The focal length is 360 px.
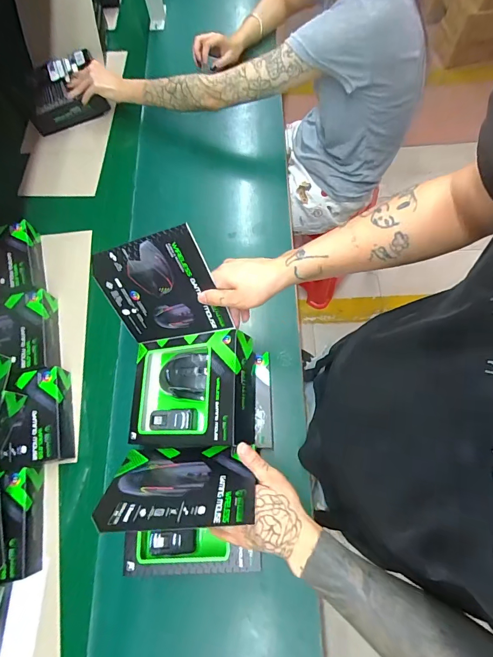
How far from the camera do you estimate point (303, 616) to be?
1.755 ft

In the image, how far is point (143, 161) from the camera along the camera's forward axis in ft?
2.628

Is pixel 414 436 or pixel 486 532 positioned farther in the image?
pixel 414 436

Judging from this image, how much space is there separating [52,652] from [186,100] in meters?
1.018

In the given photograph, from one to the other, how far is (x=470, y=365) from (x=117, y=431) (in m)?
0.569

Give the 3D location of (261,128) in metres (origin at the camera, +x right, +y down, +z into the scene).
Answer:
(0.034, -0.464, 0.833)

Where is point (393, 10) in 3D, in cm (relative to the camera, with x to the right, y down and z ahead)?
(26.2, -56.7, 63.9)

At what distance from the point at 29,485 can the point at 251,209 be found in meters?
0.648

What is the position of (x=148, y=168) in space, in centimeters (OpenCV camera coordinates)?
(-21.8, -35.7, 79.8)

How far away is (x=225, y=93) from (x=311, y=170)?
316 mm

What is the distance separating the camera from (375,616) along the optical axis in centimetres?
34.4

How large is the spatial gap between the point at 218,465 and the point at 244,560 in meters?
0.126

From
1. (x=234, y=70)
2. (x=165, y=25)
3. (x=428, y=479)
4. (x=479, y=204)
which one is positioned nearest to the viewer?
(x=428, y=479)

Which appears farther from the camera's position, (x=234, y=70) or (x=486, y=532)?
(x=234, y=70)

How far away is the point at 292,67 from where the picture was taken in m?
0.664

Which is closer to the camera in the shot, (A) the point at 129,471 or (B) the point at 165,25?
(A) the point at 129,471

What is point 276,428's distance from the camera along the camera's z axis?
0.744 meters

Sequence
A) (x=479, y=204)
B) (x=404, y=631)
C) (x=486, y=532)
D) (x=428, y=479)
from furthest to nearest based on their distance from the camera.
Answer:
(x=479, y=204), (x=404, y=631), (x=428, y=479), (x=486, y=532)

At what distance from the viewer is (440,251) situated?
0.416m

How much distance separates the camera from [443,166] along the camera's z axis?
63.60 inches

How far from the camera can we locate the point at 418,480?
0.275 meters

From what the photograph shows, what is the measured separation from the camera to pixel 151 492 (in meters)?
0.425

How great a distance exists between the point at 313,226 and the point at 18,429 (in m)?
0.872
